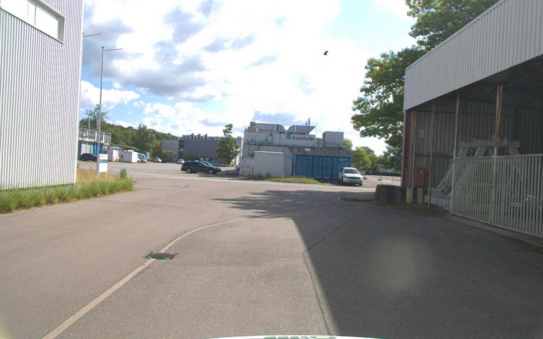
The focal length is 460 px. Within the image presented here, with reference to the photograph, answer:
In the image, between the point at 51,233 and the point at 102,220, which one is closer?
the point at 51,233

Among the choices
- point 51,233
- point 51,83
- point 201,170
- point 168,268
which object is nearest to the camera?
point 168,268

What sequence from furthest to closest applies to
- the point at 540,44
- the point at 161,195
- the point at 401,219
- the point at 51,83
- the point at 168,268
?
1. the point at 161,195
2. the point at 51,83
3. the point at 401,219
4. the point at 540,44
5. the point at 168,268

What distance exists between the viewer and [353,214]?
48.4 ft

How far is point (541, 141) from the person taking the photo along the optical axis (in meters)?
20.0

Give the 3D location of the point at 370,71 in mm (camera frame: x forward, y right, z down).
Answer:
(30741, 6338, -6118)

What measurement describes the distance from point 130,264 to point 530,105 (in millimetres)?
18891

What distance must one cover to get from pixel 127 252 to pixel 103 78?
81.5 ft

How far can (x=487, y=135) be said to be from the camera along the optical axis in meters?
20.0

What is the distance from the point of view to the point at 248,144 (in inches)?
2156

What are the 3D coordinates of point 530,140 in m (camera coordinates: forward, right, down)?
(20.06, 11.16, -1.11)

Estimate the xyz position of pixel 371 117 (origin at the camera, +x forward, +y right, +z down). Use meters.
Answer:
(28.72, 5.98, -2.97)

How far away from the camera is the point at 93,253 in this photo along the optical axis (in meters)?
7.61

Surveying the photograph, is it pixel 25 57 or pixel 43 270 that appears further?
pixel 25 57

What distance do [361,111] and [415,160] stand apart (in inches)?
451

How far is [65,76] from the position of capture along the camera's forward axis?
736 inches

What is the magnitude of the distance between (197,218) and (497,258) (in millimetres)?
7759

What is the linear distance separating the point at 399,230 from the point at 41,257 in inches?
311

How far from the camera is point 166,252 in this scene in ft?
26.9

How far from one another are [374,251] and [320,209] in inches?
315

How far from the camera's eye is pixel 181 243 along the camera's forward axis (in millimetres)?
8942

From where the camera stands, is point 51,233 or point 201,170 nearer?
point 51,233

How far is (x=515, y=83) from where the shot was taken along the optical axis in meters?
20.0
